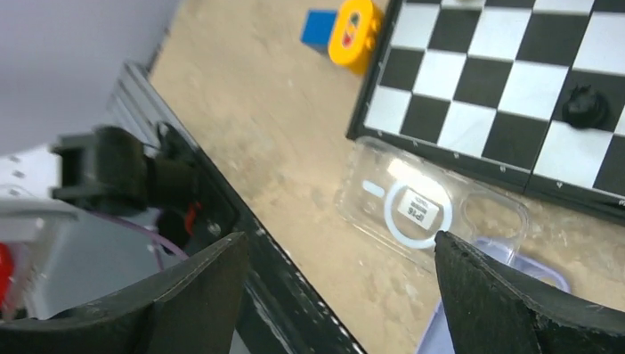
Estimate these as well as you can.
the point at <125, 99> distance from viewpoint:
26.6 inches
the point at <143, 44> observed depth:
26.7 inches
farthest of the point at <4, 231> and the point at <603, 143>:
the point at <4, 231>
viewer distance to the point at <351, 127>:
13.7 inches
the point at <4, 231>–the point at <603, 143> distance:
37.3 inches
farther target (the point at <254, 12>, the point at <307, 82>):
the point at <254, 12>
